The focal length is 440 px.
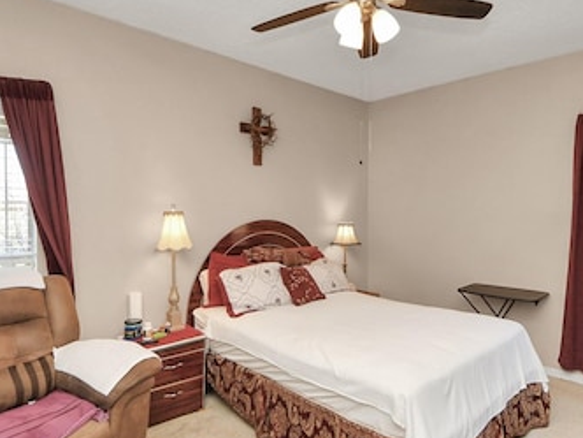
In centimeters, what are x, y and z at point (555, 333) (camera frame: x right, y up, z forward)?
(226, -96, 375)

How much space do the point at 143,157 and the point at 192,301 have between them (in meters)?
1.21

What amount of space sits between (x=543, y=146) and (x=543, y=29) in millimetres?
1084

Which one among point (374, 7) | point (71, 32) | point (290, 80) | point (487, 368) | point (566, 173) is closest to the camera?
point (374, 7)

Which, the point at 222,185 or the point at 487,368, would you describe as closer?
the point at 487,368

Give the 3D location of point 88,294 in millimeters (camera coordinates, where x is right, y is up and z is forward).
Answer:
(-1379, -502, 3099)

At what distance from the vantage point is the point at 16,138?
2.69 meters

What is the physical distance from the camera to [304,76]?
429 cm

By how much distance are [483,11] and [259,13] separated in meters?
1.52

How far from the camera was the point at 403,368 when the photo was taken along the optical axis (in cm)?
221

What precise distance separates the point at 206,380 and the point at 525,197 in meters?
3.11

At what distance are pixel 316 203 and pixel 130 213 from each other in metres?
2.00

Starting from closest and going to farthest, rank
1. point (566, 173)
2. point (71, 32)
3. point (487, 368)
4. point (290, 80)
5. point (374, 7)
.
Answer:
point (374, 7), point (487, 368), point (71, 32), point (566, 173), point (290, 80)

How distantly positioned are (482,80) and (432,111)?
0.58 meters

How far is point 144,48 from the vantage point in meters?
3.29

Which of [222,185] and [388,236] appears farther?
[388,236]

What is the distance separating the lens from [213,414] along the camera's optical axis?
3171mm

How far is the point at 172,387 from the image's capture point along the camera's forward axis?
3.05m

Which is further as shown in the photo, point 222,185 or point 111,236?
point 222,185

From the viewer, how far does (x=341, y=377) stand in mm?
2308

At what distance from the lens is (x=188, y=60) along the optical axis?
3.54m

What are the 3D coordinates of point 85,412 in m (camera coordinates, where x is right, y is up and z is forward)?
(-0.99, -0.92, 2.22)

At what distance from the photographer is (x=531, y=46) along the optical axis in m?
3.38
